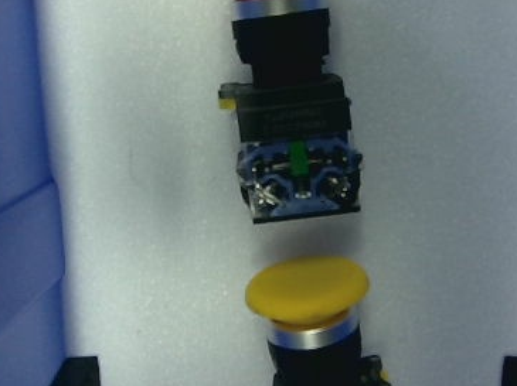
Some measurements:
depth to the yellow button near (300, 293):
7.8 in
